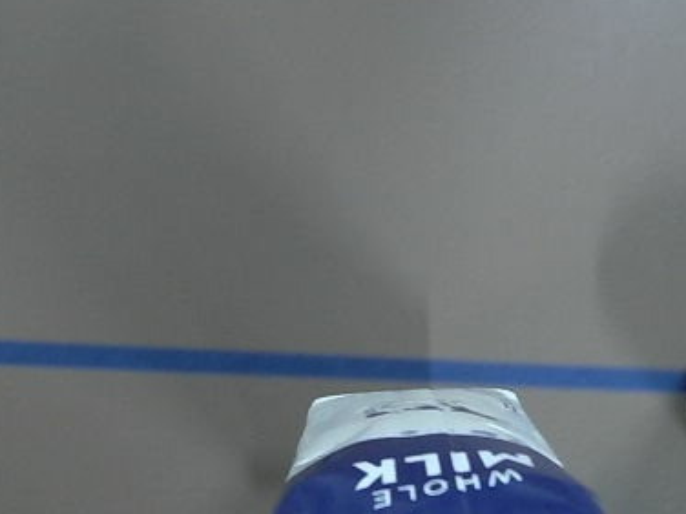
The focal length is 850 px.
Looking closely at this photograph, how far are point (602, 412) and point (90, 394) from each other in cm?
21.9

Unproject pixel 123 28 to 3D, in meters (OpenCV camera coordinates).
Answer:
(-0.089, -0.093, 0.359)

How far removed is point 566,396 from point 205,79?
8.02 inches

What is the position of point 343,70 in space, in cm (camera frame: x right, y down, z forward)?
(0.1, -7.8, 36.2)

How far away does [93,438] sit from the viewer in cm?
35.6

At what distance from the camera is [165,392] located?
0.357 m

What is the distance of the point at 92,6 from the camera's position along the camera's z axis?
1.178 ft

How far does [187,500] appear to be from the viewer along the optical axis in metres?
0.357

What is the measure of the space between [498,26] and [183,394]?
205mm

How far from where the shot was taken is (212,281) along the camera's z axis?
35.8 cm

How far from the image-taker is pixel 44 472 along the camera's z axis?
1.165 ft

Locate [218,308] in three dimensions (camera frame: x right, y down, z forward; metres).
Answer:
(-0.052, 0.022, 0.358)

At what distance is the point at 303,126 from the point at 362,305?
3.10 inches

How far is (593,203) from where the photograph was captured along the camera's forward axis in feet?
1.194

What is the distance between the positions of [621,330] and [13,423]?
260mm

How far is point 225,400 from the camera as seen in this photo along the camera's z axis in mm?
358

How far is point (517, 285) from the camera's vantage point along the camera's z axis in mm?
362

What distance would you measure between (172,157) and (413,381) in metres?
0.137
